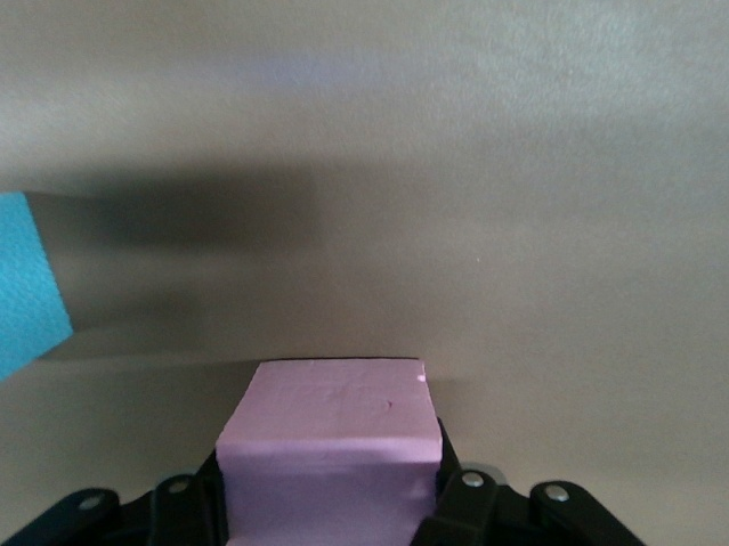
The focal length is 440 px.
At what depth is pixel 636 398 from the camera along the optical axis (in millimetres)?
170

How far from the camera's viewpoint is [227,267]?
15.8 cm

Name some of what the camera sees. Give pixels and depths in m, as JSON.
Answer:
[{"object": "pink block", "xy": [327, 438], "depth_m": 0.121}]

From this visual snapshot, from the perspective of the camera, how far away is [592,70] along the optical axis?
0.441ft

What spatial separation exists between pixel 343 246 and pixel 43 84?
0.11 meters

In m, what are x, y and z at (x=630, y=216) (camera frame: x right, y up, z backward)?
(0.090, 0.019, -0.148)

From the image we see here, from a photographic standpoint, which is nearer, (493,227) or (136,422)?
(493,227)

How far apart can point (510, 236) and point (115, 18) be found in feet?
0.47

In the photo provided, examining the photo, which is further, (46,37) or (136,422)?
(136,422)

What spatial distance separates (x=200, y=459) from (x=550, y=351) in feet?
0.49

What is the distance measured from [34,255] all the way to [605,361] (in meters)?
0.21

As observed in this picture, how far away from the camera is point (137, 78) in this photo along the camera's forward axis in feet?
0.46

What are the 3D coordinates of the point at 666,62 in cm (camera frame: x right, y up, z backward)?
(9.2, 6.4, -13.3)

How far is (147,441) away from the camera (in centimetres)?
18.4

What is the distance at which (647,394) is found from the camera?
0.556 ft

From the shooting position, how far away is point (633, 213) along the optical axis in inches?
5.81

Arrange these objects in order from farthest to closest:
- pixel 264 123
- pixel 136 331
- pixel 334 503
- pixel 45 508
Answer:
pixel 45 508 → pixel 136 331 → pixel 264 123 → pixel 334 503

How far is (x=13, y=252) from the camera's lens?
14.2 centimetres
